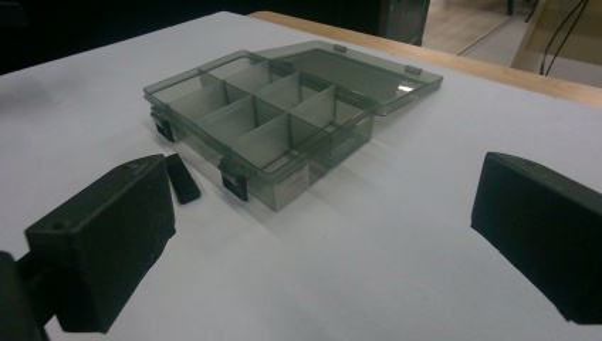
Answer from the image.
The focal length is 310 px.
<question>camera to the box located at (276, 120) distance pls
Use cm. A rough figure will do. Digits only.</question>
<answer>26</answer>
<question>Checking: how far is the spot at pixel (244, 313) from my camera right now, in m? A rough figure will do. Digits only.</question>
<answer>0.18</answer>
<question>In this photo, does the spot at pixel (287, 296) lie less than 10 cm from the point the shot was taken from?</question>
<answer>No</answer>
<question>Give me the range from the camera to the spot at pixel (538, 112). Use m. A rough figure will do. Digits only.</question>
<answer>0.32</answer>
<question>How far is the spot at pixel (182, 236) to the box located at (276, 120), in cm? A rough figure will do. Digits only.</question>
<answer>12</answer>
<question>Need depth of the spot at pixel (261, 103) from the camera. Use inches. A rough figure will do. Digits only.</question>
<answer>11</answer>
